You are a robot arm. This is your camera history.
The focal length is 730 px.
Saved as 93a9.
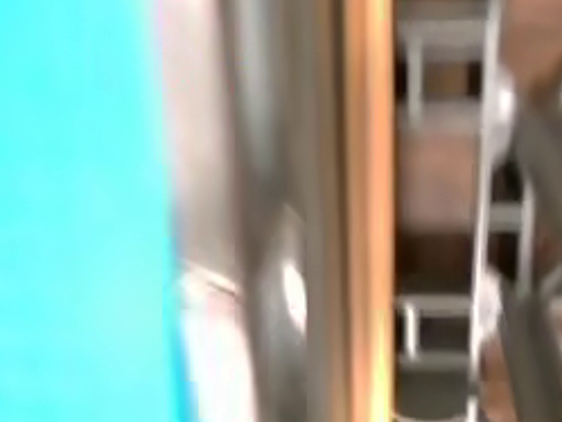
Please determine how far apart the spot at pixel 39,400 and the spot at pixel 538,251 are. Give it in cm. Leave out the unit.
16.4
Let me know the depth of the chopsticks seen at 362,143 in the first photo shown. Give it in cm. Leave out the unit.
16.3
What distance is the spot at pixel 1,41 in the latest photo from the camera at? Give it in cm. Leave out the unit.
19.5
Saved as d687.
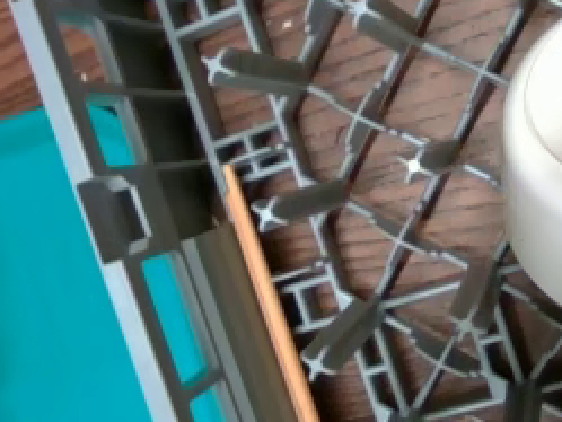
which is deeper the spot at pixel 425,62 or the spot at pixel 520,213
spot at pixel 425,62
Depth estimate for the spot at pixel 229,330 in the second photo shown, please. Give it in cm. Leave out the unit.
29.9
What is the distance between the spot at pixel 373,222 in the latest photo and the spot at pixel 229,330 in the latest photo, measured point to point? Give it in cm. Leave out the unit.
7.7
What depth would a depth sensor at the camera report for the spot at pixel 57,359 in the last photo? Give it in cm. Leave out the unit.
39.3
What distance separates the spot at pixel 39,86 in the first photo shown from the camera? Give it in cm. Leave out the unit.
19.9
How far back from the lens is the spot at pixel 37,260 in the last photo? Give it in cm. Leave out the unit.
39.2
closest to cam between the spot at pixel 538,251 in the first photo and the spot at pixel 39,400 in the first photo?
spot at pixel 538,251 in the first photo
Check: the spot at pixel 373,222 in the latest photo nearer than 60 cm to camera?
yep
